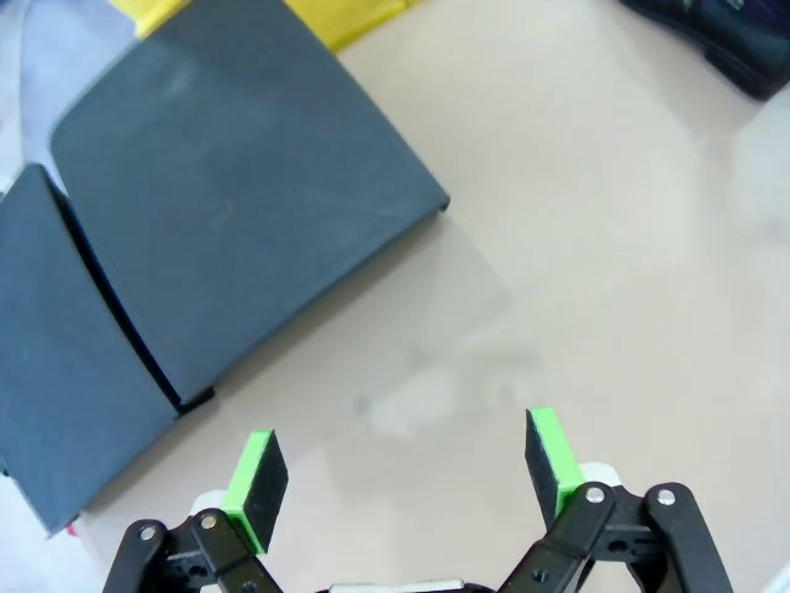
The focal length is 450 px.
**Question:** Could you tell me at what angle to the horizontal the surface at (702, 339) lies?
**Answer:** About 0 deg

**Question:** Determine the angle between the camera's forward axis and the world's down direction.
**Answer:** About 15 deg

